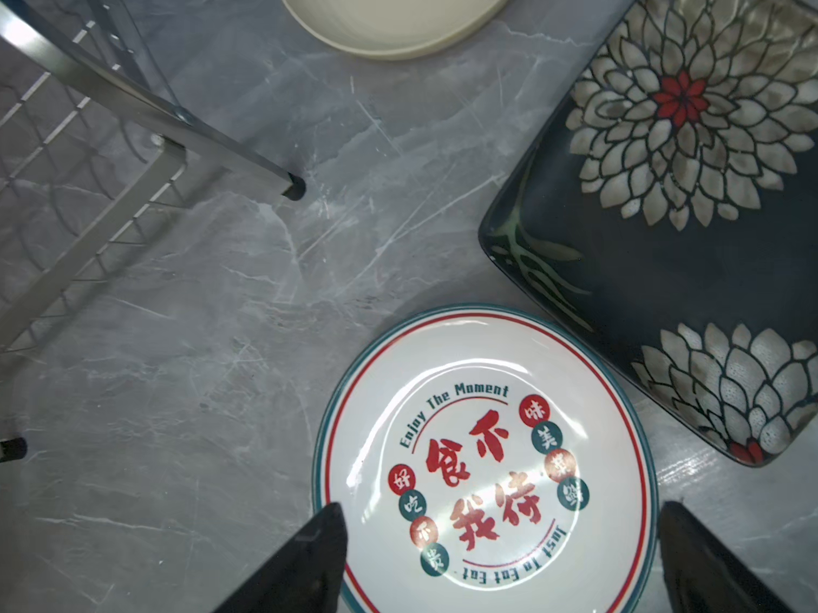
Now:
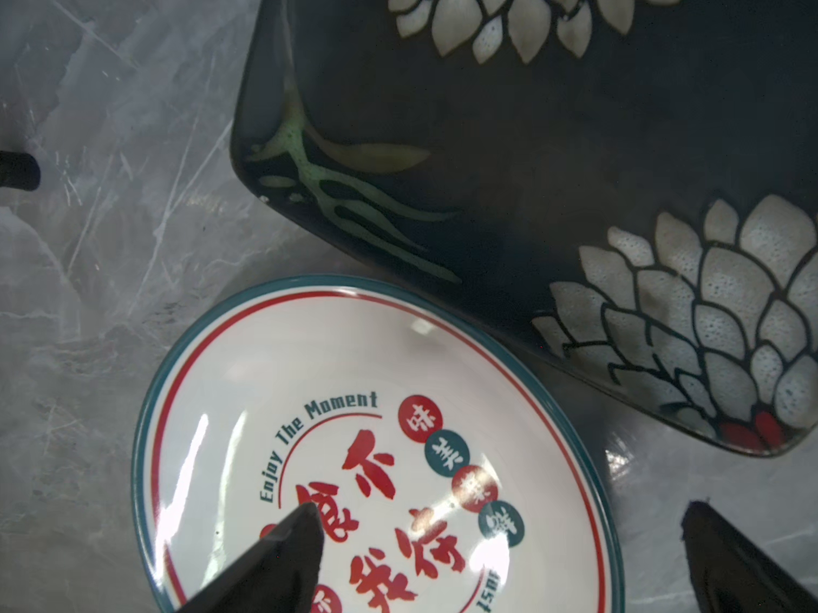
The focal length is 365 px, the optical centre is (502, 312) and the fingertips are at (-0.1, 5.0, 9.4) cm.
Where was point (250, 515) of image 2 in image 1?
[388, 455]
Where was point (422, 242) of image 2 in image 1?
[573, 303]
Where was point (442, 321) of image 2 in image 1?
[577, 351]
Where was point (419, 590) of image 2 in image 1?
[501, 532]
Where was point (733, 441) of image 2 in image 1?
[735, 454]
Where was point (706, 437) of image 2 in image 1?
[720, 450]
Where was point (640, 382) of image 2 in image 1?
[688, 411]
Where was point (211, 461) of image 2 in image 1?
[377, 409]
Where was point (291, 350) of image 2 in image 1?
[465, 347]
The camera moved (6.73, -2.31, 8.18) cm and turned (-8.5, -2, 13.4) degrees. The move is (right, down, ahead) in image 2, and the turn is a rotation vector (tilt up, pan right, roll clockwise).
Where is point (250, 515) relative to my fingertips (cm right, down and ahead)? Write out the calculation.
In image 1: (388, 455)
Lens distortion: small
Without the rotation = (388, 455) rotated by (8.5, 2, -13.4) degrees = (435, 414)
Parallax in x = 435 - 250 = 185 px
Pixels from centre = 435 - 502 = -67 px
Depth = (focal length × move right - pixels from centre × move ahead) / parallax = (365 × 6.73 - (-67) × 8.18) / 185 = (2456.45 - (-548.06)) / 185 = 3004.51 / 185 = 16.2 cm
Right of the camera ≈ -11.1 cm
Down from the camera ≈ 8.4 cm
From the fingertips = (right, down, depth) - fingertips = (-11.1, 8.4, 16.2) - (-0.1, 5.0, 9.4) = (-11.0, 3.4, 6.8) cm
If I closed now, would that point be between the fingertips? no
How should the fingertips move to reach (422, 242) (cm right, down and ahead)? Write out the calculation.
In image 1: (573, 303)
Lens distortion: small
Without the rotation = (573, 303) rotated by (8.5, 2, -13.4) degrees = (577, 230)
Parallax in x = 577 - 422 = 155 px
Pixels from centre = 577 - 502 = 75 px
Depth = (focal length × move right - pixels from centre × move ahead) / parallax = (365 × 6.73 - 75 × 8.18) / 155 = (2456.45 - 613.5) / 155 = 1842.95 / 155 = 11.9 cm
Right of the camera = (x - centre x) × depth / focal length = (422 - 502) × 11.9 / 365 = -2.6 cm
Down from the camera = (y - centre y) × depth / focal length = (242 - 312) × 11.9 / 365 = -2.3 cm
From the fingertips = (right, down, depth) - fingertips = (-2.6, -2.3, 11.9) - (-0.1, 5.0, 9.4) = (-2.5, -7.3, 2.5) cm
If I closed now, would that point be between the fingertips? no
